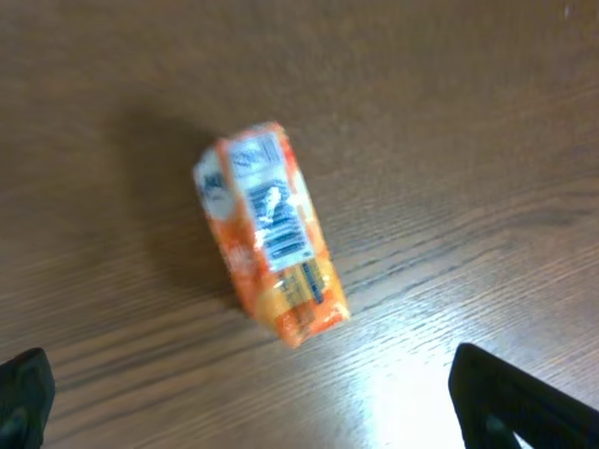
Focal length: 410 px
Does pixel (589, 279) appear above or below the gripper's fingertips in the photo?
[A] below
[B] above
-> [B] above
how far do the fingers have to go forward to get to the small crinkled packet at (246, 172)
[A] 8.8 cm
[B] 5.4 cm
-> [B] 5.4 cm
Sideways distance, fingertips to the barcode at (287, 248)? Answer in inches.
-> 0.5 in to the right.
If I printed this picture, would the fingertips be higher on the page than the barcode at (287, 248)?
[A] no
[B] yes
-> [A] no
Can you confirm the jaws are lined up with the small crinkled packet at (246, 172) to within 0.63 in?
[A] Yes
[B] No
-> [B] No
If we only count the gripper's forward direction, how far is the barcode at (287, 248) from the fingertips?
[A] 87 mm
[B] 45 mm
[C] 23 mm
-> [B] 45 mm
